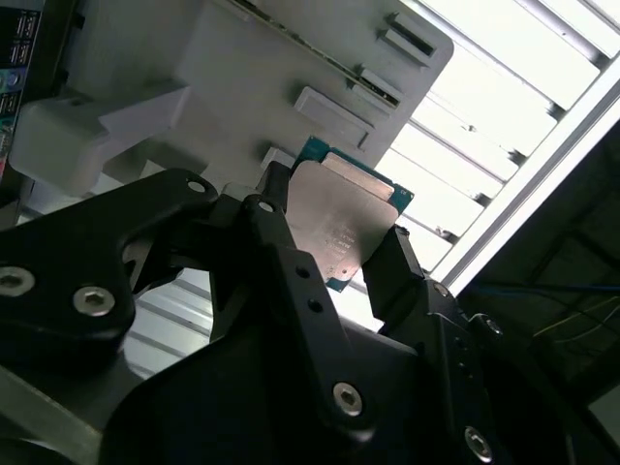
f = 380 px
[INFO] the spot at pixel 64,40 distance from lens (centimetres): 24.4
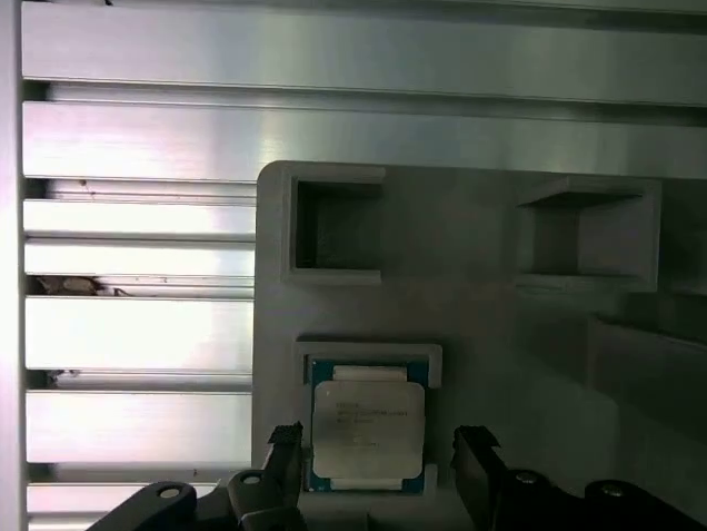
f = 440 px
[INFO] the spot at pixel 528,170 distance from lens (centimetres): 18.3
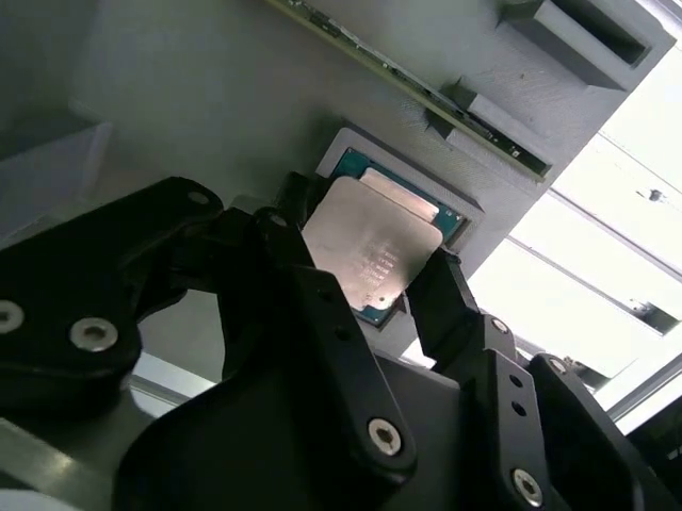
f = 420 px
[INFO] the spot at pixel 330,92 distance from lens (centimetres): 13.6
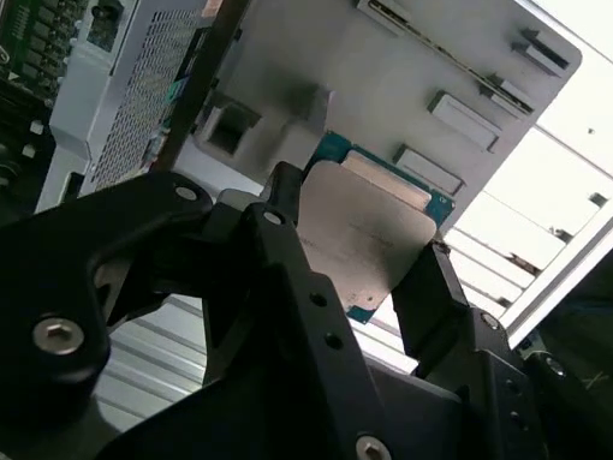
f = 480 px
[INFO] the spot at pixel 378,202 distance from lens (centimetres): 13.7
